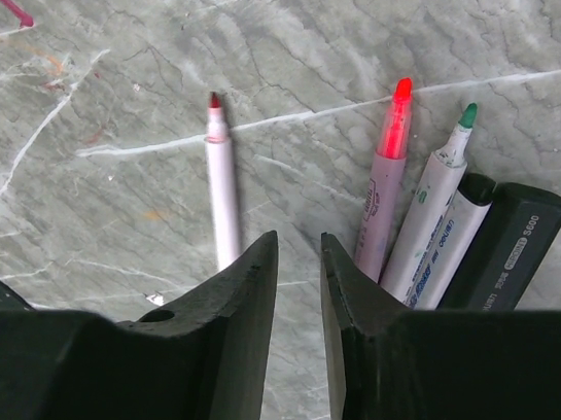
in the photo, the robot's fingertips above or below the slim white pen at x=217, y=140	below
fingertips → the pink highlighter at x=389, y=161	4.5 cm
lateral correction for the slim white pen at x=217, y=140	left
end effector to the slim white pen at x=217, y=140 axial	3.0 cm
